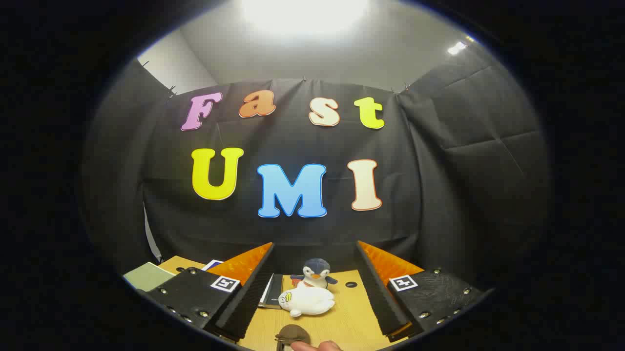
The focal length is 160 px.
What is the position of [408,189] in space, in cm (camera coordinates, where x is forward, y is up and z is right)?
(83.6, -5.5, 53.5)

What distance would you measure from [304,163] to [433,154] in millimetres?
759

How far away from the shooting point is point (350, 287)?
545mm

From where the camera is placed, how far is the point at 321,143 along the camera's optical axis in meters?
0.867

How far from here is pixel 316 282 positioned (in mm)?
475

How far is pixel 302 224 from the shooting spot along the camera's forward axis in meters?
0.776

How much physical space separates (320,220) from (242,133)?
70.7 centimetres

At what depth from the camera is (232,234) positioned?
718 millimetres

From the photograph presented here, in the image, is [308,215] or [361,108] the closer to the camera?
[308,215]

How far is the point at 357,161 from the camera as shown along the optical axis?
86.0cm

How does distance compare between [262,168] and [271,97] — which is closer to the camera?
[262,168]

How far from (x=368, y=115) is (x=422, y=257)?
1072 mm

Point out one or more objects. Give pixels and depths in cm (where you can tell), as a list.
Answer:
- white plush toy (306, 301): 36.2 cm
- penguin toy (315, 272): 46.4 cm
- book (146, 276)
- counter (348, 321)

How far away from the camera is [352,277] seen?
0.636 meters

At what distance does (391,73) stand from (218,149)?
1603 millimetres

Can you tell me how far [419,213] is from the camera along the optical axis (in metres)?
0.814

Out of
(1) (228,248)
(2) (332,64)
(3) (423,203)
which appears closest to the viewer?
(1) (228,248)

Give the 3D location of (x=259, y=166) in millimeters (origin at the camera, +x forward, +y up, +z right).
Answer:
(797, 89, -305)
